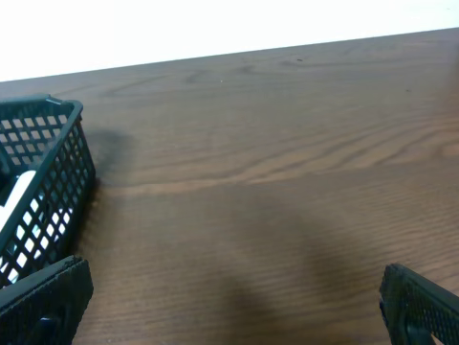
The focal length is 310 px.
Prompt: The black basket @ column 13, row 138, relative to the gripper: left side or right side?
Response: left

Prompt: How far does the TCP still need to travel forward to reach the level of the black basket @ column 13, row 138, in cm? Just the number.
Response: 24.9

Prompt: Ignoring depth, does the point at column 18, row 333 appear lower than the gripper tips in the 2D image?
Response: yes

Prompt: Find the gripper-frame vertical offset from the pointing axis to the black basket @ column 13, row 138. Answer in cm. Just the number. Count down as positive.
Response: 3.7

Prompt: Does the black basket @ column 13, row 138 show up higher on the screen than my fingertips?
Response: yes

